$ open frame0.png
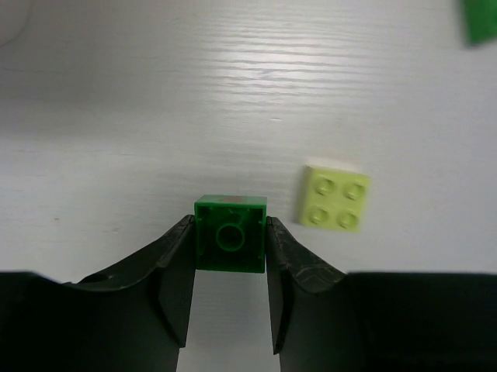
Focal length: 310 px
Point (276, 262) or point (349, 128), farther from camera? Point (349, 128)
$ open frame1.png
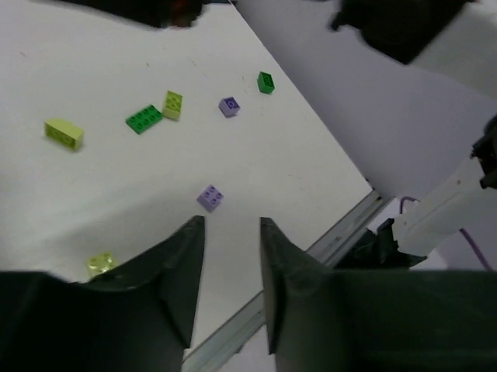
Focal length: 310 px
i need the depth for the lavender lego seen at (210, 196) 517 millimetres
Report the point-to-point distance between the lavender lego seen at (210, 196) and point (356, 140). 515 millimetres
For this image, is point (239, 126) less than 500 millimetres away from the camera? No
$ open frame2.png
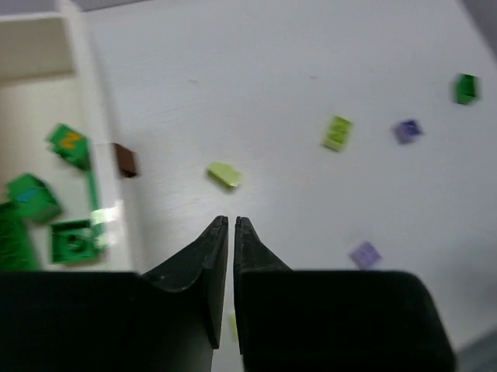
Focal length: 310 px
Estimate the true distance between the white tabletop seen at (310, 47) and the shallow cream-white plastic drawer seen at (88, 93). 439 millimetres
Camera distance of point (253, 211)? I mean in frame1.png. 573 millimetres
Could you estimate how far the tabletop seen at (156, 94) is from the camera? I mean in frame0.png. 167 millimetres
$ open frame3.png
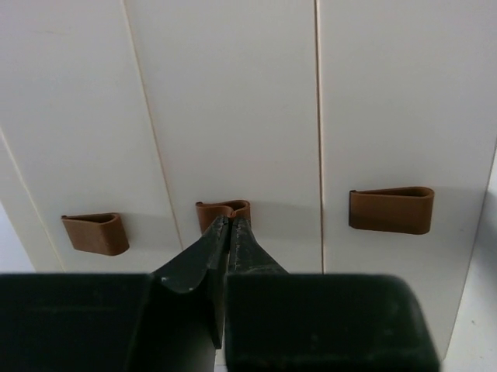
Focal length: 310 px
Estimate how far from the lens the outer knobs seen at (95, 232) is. 157 millimetres
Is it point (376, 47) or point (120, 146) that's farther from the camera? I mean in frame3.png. Point (120, 146)
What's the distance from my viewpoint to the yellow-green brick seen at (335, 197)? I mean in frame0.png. 161 millimetres
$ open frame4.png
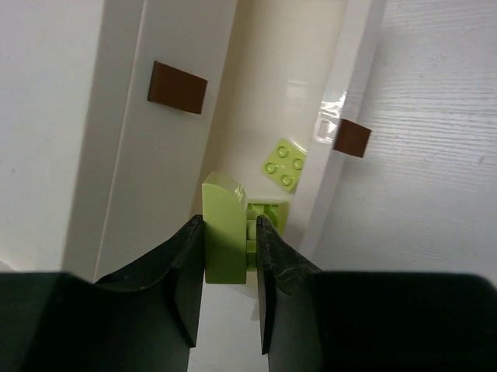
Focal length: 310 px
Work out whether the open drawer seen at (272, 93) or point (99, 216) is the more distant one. The open drawer seen at (272, 93)
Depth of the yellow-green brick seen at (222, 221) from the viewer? 137 millimetres
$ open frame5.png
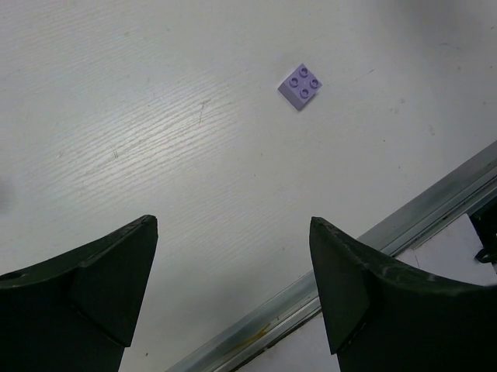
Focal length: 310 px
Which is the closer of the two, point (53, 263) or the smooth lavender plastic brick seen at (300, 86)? Point (53, 263)
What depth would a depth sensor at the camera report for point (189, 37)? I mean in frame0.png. 163 millimetres
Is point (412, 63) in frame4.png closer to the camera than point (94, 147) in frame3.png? No
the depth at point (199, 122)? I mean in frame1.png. 608 millimetres
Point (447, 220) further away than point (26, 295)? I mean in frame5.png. Yes
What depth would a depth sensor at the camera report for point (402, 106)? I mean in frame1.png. 736 millimetres
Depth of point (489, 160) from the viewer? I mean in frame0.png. 180 millimetres
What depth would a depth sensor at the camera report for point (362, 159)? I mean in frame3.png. 137 millimetres
